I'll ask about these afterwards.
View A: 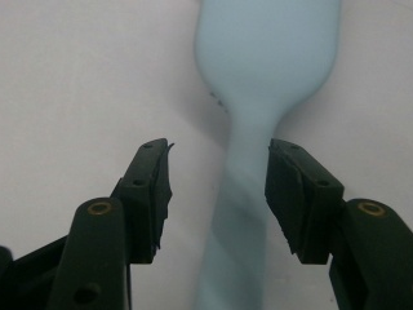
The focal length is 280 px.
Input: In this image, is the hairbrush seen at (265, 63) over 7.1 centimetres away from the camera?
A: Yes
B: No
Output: A: Yes
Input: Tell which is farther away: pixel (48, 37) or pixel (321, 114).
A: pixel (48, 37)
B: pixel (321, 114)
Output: A: pixel (48, 37)
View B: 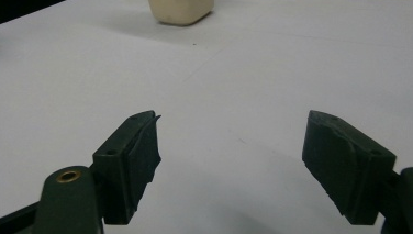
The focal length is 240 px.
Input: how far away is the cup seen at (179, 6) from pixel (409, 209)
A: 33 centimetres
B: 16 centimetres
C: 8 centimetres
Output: A: 33 centimetres
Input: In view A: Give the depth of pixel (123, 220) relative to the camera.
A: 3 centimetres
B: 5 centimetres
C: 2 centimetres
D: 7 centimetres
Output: D: 7 centimetres
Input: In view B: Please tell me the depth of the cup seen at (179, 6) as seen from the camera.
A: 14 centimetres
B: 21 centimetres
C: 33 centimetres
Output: C: 33 centimetres
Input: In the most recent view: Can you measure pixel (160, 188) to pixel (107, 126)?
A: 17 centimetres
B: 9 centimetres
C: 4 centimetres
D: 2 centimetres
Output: B: 9 centimetres
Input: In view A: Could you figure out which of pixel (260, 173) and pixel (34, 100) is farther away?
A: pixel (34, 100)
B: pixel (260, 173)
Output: A: pixel (34, 100)
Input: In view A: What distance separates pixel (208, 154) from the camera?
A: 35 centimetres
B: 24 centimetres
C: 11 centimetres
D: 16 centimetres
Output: D: 16 centimetres
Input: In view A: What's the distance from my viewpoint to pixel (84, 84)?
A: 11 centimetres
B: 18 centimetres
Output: B: 18 centimetres
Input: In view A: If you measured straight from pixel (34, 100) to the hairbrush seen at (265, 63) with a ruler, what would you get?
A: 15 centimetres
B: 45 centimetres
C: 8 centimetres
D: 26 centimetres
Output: A: 15 centimetres
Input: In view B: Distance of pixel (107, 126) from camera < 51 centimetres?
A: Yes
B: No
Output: A: Yes
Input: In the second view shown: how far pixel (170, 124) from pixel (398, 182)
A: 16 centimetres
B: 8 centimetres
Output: A: 16 centimetres
